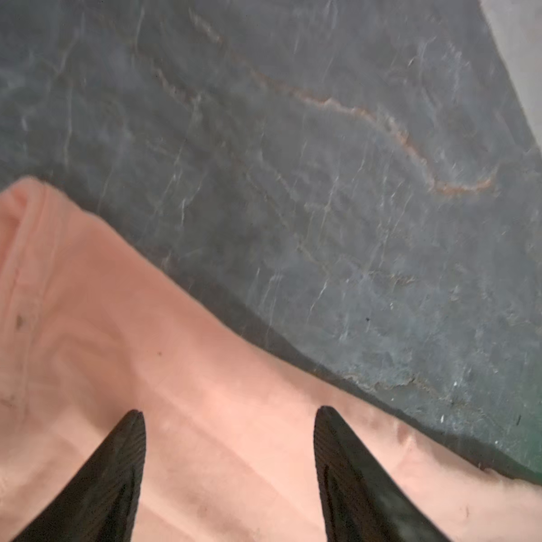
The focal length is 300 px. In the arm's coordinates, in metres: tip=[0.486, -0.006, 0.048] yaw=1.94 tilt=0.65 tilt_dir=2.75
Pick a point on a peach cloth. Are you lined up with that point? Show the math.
Peach cloth: pixel (34, 332)
Going straight down, the gripper lands at: (192, 393)
Error right in the picture ≈ -0.053 m
Error up in the picture ≈ 0.028 m
Picture right, in the arm's axes = (cos(yaw), sin(yaw)) = (cos(1.94), sin(1.94)) = (-0.361, 0.933)
Picture up, in the arm's axes = (-sin(yaw), cos(yaw)) = (-0.933, -0.361)
Move = error right · picture right + error up · picture up = -0.053 · (-0.361, 0.933) + 0.028 · (-0.933, -0.361) = (-0.007, -0.060) m
New position = tip + move = (0.486, -0.006) + (-0.007, -0.060) = (0.479, -0.066) m
Length of the move = √((-0.007)² + (-0.060)²) = 0.060 m
Lined up (within 0.02 m)? 0.060 ≥ 0.02, so no
